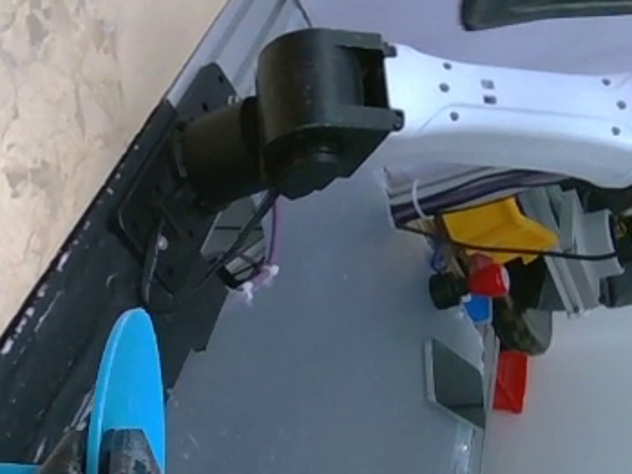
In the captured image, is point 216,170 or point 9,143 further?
point 216,170

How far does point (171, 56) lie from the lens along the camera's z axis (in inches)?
23.12

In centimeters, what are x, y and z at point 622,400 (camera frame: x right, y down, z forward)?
(108.4, 60.4, 305.4)

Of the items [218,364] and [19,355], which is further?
[218,364]

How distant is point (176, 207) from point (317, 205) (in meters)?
0.217

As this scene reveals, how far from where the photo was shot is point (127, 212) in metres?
0.479

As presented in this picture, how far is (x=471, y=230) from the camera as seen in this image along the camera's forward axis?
0.907 meters

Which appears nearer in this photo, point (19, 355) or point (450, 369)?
point (19, 355)

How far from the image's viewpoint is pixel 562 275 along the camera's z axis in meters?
1.453

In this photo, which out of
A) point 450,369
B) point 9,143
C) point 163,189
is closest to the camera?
point 9,143

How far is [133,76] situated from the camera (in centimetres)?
53.7

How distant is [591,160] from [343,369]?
0.266m

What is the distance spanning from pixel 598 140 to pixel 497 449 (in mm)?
2768

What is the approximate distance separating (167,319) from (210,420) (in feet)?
0.248

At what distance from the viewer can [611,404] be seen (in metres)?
3.054

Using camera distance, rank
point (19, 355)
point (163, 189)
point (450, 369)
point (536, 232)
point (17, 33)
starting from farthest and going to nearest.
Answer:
point (536, 232)
point (450, 369)
point (163, 189)
point (17, 33)
point (19, 355)

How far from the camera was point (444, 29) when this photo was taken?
0.770m

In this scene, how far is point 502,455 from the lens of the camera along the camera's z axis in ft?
10.056

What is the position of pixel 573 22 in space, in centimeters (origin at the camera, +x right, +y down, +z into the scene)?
(21.0, -17.9, 73.7)

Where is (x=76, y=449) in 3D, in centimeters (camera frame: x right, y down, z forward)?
(-4.0, 3.6, 12.5)

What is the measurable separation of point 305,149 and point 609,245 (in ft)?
3.478

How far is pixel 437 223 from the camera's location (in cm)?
91.1

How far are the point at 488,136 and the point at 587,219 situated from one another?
1.028 meters
